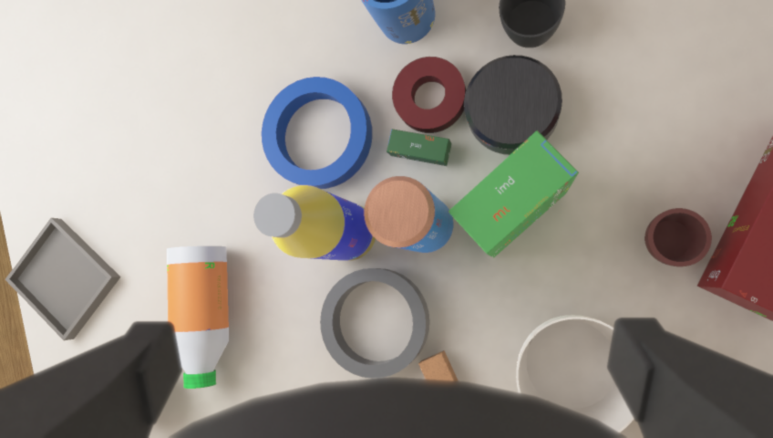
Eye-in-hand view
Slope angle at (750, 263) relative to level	0°
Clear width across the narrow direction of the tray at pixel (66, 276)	7.8 centimeters
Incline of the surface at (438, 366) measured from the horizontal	0°
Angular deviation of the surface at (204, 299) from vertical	48°
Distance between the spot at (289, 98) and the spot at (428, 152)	14.9 centimeters
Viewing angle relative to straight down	14°
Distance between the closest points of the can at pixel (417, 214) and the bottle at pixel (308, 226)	2.2 centimeters
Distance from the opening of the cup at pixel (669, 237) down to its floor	3.2 centimeters
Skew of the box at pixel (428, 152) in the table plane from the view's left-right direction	13°
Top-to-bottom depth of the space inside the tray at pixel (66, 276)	1.1 centimeters
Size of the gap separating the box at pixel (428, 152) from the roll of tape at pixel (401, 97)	0.6 centimeters
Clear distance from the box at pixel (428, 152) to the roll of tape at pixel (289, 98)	2.2 centimeters
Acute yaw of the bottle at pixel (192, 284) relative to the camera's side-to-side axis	87°
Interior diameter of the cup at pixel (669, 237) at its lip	4.0 centimeters
